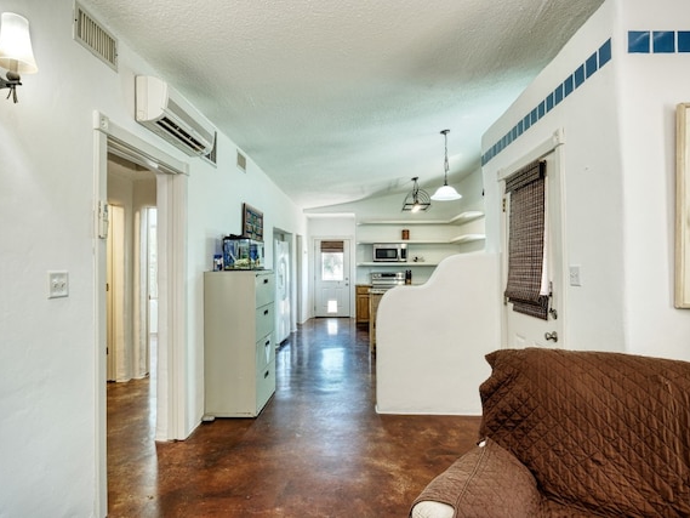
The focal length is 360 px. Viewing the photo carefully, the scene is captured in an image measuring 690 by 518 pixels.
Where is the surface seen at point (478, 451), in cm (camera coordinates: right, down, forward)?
(50, 71, 134)

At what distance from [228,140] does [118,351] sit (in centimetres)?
264

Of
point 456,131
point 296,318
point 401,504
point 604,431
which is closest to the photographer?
point 604,431

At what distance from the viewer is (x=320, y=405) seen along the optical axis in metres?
3.37

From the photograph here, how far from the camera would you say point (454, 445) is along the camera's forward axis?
264 cm

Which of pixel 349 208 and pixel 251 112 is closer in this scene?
pixel 251 112

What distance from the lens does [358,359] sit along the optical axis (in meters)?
4.93

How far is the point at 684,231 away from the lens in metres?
1.53

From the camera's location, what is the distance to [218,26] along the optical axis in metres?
1.86

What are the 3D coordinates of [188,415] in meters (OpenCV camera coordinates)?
(-1.19, 1.19, 2.80)

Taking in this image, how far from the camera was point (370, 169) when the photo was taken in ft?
17.4

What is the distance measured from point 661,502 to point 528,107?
7.36 feet

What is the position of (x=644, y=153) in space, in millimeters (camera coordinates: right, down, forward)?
(1319, -464, 1574)

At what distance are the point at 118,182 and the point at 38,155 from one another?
2823 millimetres

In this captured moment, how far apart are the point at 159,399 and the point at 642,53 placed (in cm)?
351

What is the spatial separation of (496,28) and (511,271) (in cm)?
162

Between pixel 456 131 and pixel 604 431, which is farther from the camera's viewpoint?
pixel 456 131

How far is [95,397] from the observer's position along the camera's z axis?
72.2 inches

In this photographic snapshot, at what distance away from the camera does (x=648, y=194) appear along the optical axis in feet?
5.14

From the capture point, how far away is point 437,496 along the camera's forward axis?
107 centimetres

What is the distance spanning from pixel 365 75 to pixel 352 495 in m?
2.60

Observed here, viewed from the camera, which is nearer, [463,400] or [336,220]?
[463,400]

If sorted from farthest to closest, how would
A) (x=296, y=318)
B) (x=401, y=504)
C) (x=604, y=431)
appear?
(x=296, y=318), (x=401, y=504), (x=604, y=431)
